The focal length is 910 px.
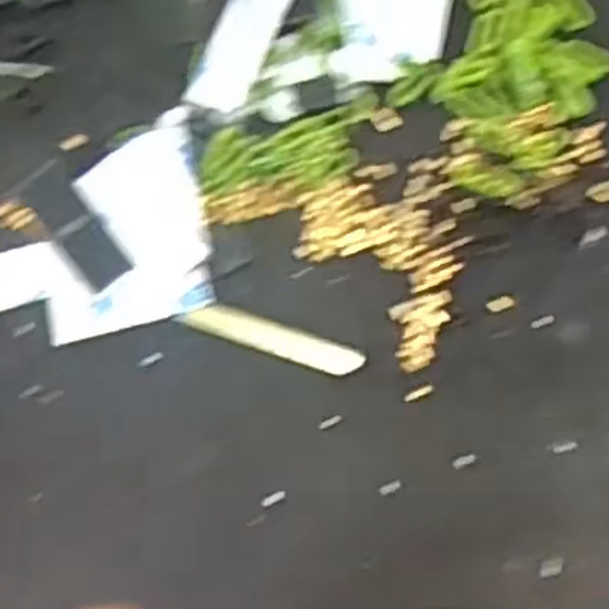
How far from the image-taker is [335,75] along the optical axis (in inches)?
12.75

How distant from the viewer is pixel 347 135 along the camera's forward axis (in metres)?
0.322

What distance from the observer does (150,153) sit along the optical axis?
321mm

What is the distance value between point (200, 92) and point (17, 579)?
17.3cm

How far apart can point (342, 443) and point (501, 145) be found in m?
0.117

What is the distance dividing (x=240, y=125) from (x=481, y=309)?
10.6 centimetres

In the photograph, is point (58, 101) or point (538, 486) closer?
point (538, 486)

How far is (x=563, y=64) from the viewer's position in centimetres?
32.0

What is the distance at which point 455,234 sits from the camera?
1.024 ft

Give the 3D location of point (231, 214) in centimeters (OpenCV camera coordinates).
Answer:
(-2.6, -3.2, 31.5)

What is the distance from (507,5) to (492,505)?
0.178 meters

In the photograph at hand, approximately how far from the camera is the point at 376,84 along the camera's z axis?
0.324 meters

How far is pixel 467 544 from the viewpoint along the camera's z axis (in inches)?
11.63

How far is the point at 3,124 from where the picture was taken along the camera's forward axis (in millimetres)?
328

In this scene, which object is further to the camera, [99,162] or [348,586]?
[99,162]

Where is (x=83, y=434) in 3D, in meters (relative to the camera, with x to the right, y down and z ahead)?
(-0.073, 0.042, 0.308)

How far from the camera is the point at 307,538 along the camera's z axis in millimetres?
297

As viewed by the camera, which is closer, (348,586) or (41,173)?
(348,586)

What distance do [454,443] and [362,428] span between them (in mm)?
30

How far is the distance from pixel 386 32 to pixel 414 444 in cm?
14.7

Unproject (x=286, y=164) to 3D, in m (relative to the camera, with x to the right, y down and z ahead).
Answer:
(-0.007, -0.050, 0.319)
